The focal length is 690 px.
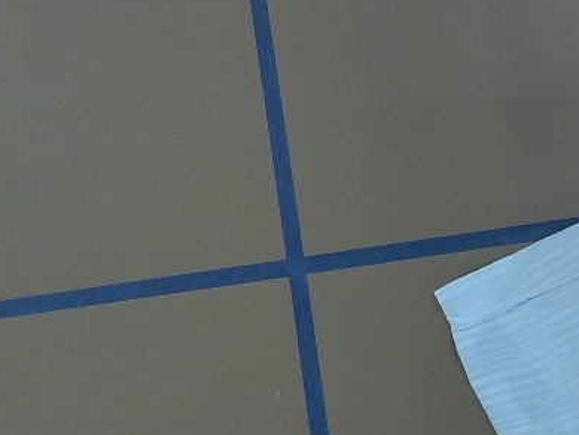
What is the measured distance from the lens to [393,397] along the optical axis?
37.4 cm

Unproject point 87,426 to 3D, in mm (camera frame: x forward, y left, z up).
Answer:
(379, 108, -112)

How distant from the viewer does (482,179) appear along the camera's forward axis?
0.39m

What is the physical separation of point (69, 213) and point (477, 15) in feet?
0.86

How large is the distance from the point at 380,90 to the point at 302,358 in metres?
0.16

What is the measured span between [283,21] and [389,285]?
16.6cm

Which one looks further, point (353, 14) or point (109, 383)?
point (353, 14)

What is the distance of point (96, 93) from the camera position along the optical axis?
1.332 ft

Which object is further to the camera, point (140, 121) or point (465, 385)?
point (140, 121)

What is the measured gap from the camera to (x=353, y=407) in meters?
0.37

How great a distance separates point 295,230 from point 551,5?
202 mm

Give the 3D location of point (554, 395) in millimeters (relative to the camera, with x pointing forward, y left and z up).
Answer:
(367, -141, -95)

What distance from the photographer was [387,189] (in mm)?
390

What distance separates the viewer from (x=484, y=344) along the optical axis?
373 millimetres

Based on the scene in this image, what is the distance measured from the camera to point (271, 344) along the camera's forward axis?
1.249 feet

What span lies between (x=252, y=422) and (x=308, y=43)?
216 mm

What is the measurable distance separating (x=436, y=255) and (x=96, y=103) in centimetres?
21.4

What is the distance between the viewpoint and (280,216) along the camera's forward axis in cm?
39.1

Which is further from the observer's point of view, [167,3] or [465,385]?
[167,3]

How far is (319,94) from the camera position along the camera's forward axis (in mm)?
400

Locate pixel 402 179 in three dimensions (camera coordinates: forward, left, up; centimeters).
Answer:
(39.0, -6.4, 2.2)
